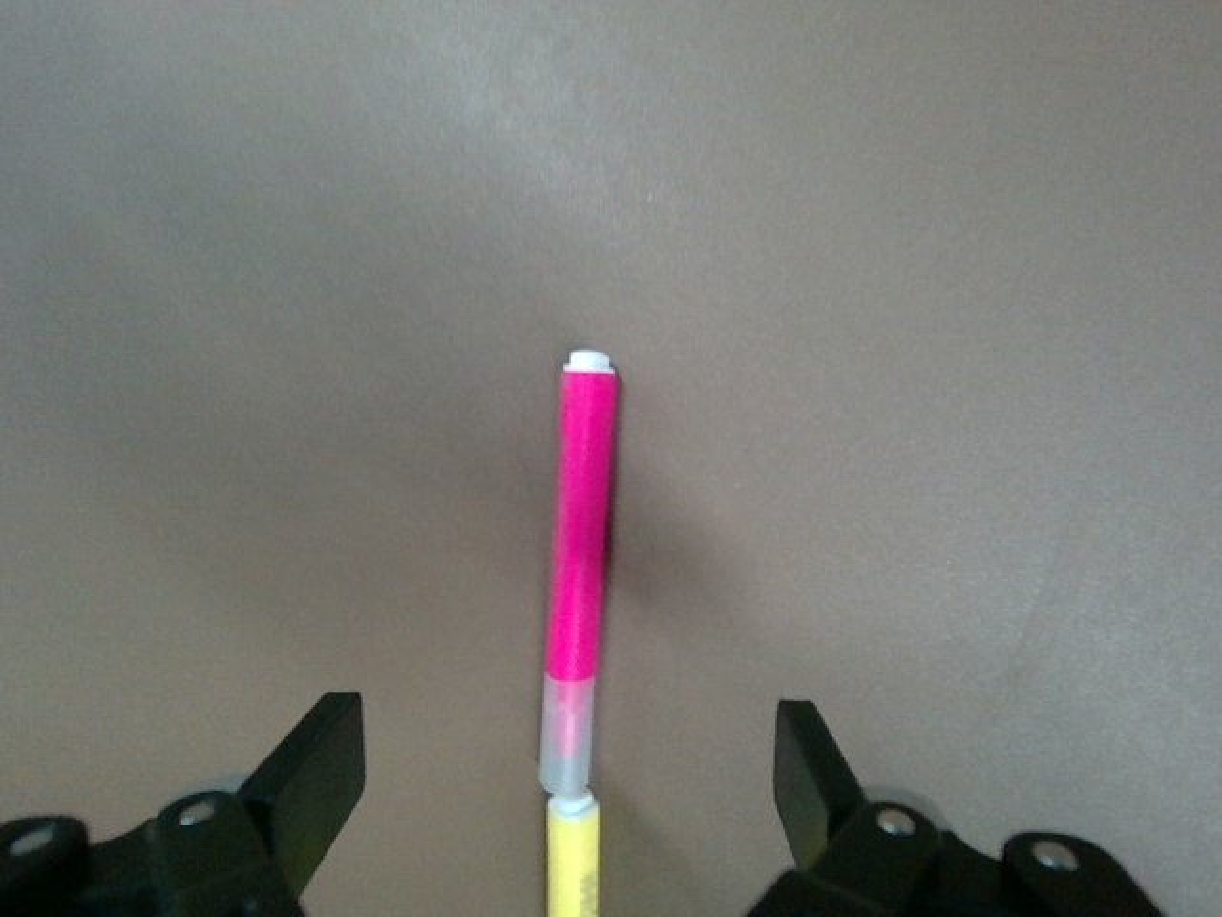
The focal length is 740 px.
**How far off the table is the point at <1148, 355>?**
Around 0 mm

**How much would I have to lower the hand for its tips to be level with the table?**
Around 62 mm

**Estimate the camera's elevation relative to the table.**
Around 219 mm

